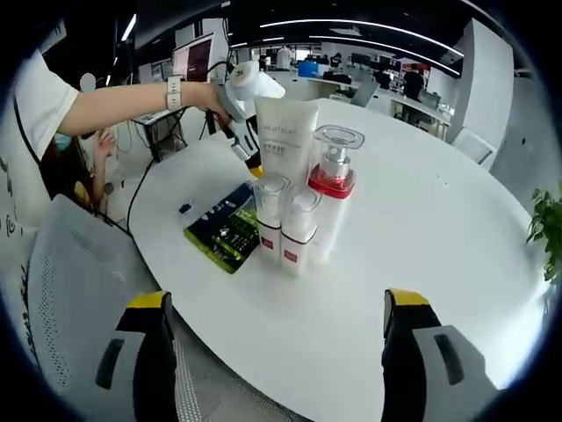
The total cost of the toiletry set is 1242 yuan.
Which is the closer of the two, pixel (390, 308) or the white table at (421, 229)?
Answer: Pixel (390, 308)
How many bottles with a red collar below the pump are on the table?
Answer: There is one bottle with a red collar below its pump.
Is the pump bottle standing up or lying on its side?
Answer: The pump bottle is standing upright.
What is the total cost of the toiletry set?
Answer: The toiletry set costs 1242 yuan in total.
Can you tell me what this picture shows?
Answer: A group of white toiletry-style bottles and a tube stand on a white table beside a dark and green packet, while a person's arm holds a gripper device next to them in an open office.
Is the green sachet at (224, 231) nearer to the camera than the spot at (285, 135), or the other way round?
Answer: The spot at (285, 135)
